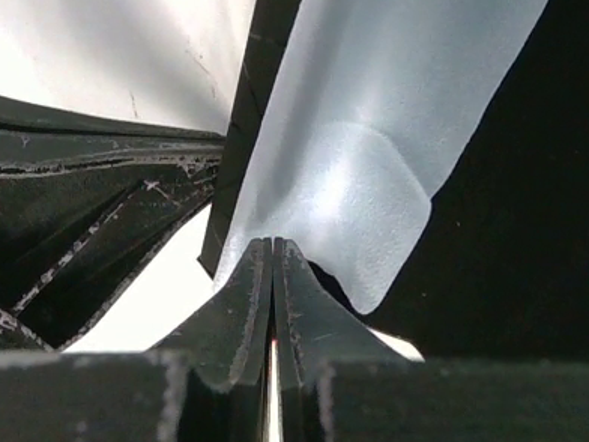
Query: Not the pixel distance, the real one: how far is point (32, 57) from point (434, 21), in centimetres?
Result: 17.8 cm
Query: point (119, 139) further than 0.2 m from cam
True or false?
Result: false
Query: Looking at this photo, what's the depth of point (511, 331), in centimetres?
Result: 15.1 cm
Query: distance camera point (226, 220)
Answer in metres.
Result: 0.180 m
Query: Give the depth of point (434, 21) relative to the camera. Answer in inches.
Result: 4.9 in
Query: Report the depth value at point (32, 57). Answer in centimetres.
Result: 23.5 cm
